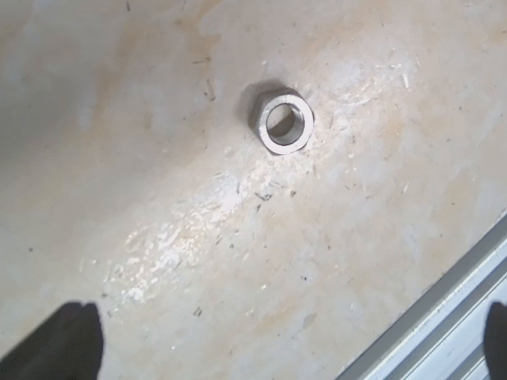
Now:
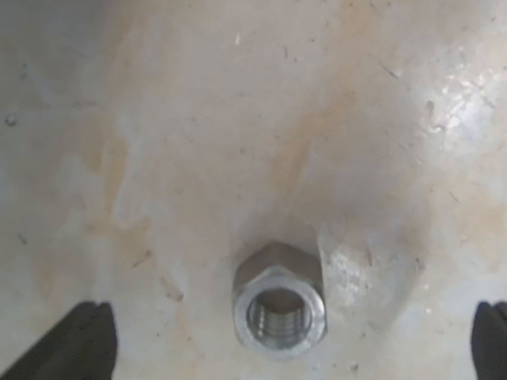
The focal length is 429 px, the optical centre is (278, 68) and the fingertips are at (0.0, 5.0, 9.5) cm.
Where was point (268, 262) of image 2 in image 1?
[287, 93]
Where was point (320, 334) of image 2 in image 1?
[288, 160]
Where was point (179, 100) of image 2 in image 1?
out of view
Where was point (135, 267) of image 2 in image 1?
[194, 64]
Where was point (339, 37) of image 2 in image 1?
out of view
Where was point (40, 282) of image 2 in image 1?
[122, 43]
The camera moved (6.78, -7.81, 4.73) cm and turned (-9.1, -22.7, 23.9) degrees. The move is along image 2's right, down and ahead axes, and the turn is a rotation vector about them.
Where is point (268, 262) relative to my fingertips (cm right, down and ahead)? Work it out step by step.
Match in image 1: (287, 93)
Lens distortion: small
Corrected for the turn = (287, 93) rotated by (9.1, 22.7, -23.9) degrees = (459, -19)
Shift in y = -19 - 262 = -281 px
Pixels from centre = -19 - 68 = -87 px
Depth = (focal length * move down - pixels from centre * move ahead) / shift = (429 * (-7.81) - (-87) * 4.73) / (-281) = (-3350.49 - (-411.51)) / (-281) = -2938.98 / (-281) = 10.5 cm
Right of the camera: about -0.3 cm
Down from the camera: about 4.4 cm
Offset = (right, down, depth) - fingertips = (-0.3, 4.4, 10.5) - (0.0, 5.0, 9.5) = (-0.3, -0.6, 1.0) cm
Between the fingers? maybe
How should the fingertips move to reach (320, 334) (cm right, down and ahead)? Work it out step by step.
Match in image 1: (288, 160)
Lens distortion: small
Corrected for the turn = (288, 160) rotated by (9.1, 22.7, -23.9) degrees = (489, 47)
Shift in y = 47 - 334 = -287 px
Pixels from centre = 47 - 68 = -21 px
Depth = (focal length * move down - pixels from centre * move ahead) / shift = (429 * (-7.81) - (-21) * 4.73) / (-287) = (-3350.49 - (-99.33)) / (-287) = -3251.16 / (-287) = 11.3 cm
Right of the camera: about 1.1 cm
Down from the camera: about 6.5 cm
Offset = (right, down, depth) - fingertips = (1.1, 6.5, 11.3) - (0.0, 5.0, 9.5) = (1.1, 1.5, 1.8) cm
Between the fingers? no
